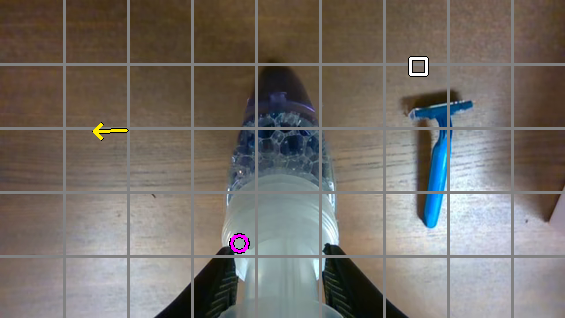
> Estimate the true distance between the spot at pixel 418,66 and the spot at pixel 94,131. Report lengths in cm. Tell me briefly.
Straight line: 23.7 centimetres.
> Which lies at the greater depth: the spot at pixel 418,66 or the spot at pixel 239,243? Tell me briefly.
My answer is the spot at pixel 418,66.
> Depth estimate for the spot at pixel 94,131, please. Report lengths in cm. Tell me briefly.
About 20.8 centimetres from the camera.
